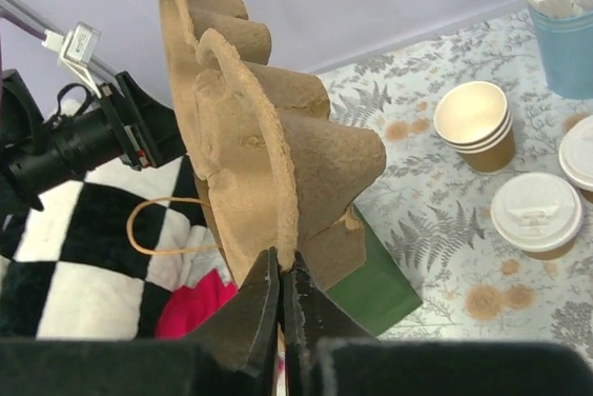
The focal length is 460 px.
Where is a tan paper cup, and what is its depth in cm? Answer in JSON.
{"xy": [471, 110], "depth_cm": 55.8}
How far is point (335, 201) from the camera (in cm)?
14.9
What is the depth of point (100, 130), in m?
0.461
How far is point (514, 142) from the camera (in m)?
0.607
